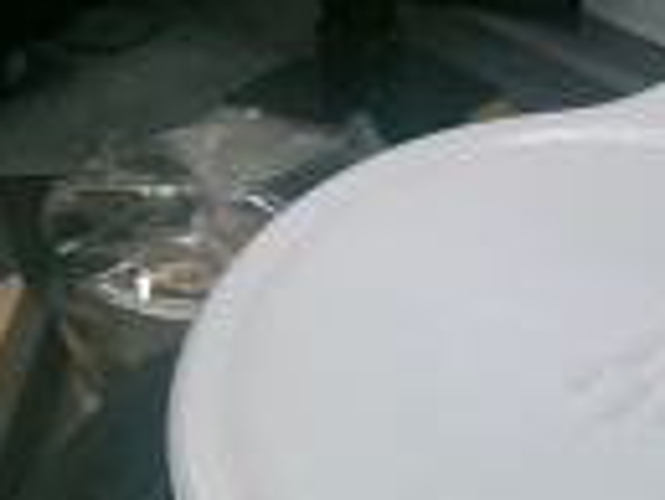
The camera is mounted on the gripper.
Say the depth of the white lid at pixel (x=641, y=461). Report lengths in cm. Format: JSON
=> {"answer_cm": 6.9}
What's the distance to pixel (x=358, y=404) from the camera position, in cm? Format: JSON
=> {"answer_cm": 7.5}
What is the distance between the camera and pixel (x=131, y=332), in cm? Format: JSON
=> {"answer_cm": 17.6}
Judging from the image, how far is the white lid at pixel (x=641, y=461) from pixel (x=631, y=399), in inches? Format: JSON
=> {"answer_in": 0.2}
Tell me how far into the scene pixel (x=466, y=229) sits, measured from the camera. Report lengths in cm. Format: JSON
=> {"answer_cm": 8.7}
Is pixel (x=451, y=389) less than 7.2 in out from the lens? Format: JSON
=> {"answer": true}
